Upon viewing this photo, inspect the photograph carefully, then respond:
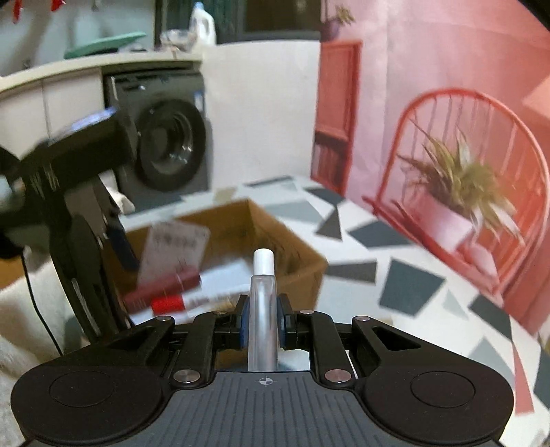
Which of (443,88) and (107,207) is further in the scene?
(443,88)

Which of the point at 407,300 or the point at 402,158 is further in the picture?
the point at 402,158

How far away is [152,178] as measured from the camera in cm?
114.6

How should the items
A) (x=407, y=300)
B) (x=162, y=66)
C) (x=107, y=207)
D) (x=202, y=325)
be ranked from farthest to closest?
(x=162, y=66)
(x=407, y=300)
(x=107, y=207)
(x=202, y=325)

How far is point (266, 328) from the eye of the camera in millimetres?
116

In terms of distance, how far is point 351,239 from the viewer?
0.46 metres

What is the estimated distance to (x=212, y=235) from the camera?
330 millimetres

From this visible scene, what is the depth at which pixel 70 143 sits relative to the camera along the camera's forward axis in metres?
0.10

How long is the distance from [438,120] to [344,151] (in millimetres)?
327

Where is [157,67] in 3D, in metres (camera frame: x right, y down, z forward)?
(-0.528, -0.859, 0.985)

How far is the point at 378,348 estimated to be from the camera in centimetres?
6.6

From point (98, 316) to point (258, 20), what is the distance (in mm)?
1586

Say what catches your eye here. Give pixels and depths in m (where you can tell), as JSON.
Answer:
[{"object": "potted plant", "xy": [461, 193], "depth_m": 0.404}, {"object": "clear spray vial", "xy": [263, 309]}, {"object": "washing machine", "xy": [168, 141], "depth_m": 1.278}, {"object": "open cardboard box", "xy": [303, 261]}]

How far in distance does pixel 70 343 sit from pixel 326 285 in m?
0.36

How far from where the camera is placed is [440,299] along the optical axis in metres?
0.33

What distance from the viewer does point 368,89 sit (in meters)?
0.54

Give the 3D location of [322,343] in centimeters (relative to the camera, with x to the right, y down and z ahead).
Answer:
(1.8, 3.1, 7.3)

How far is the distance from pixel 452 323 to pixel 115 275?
0.46m
